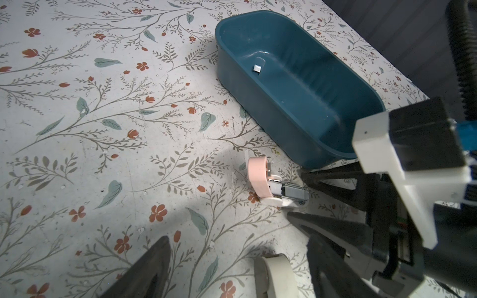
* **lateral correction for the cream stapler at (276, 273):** Right
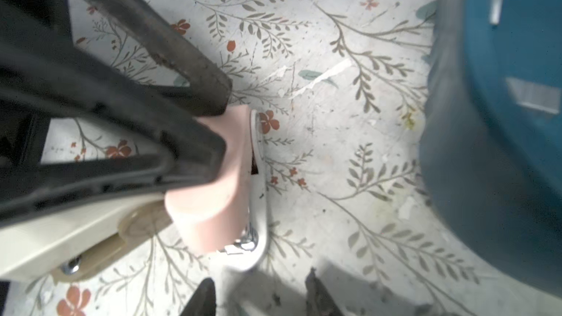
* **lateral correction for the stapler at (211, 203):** Left
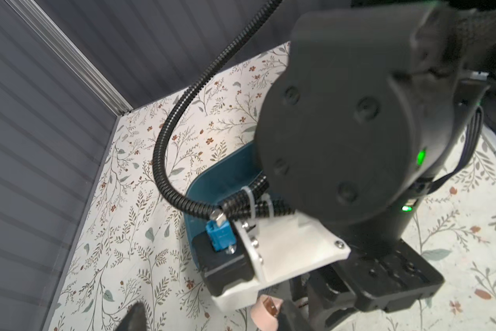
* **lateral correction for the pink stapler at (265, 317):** Right
